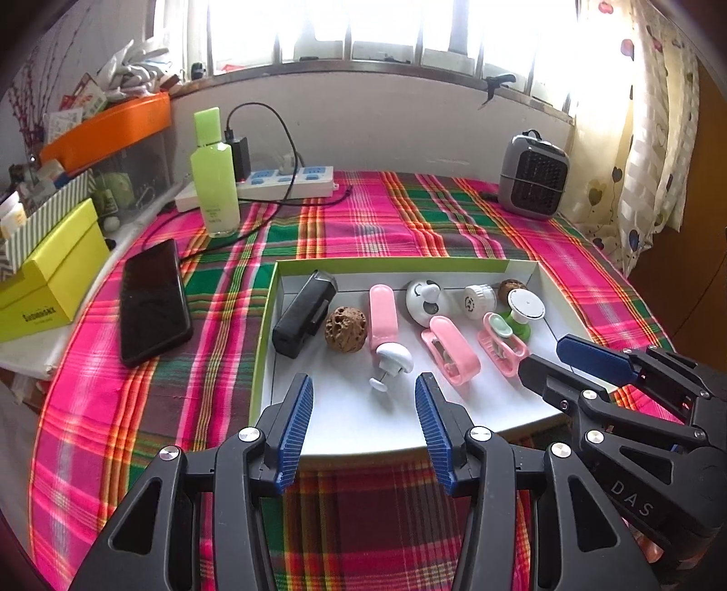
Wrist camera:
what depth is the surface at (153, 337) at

7.1 in

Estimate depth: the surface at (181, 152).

17.3 in

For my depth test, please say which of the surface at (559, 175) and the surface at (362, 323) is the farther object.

the surface at (559, 175)

